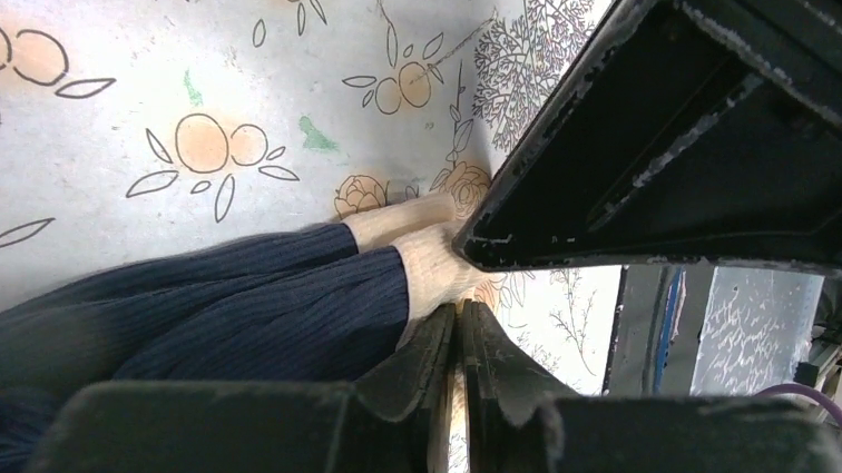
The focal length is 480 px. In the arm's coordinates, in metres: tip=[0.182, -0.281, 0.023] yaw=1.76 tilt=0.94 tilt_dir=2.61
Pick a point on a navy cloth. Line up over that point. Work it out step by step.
Navy cloth: at (277, 306)
Spot straight below the gripper: (458, 313)
Offset right in the picture ~ -0.056 m
Offset up in the picture ~ 0.015 m
Picture right, in the arm's axes = (cos(yaw), sin(yaw)) = (cos(1.76), sin(1.76)) = (-0.188, 0.982)
Picture up, in the arm's axes = (-sin(yaw), cos(yaw)) = (-0.982, -0.188)
Move = offset right * picture right + offset up * picture up = -0.056 * (-0.188, 0.982) + 0.015 * (-0.982, -0.188) = (-0.004, -0.058) m
Goal = tip + move = (0.182, -0.281) + (-0.004, -0.058) = (0.178, -0.339) m
Distance to move = sqrt((-0.004)**2 + (-0.058)**2) = 0.058 m
Already lined up (within 0.02 m)? 0.058 >= 0.02, so no
